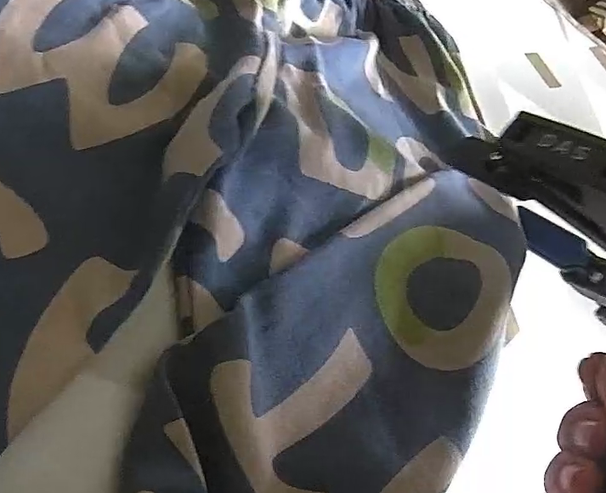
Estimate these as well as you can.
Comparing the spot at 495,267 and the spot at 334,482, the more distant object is the spot at 495,267.
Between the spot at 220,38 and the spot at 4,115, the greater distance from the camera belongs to the spot at 220,38.
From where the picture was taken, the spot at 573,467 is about 17.4 cm away.
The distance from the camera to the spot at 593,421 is 18.2 cm.
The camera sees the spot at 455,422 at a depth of 20.5 cm.
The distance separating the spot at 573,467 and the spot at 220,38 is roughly 20.1 cm.
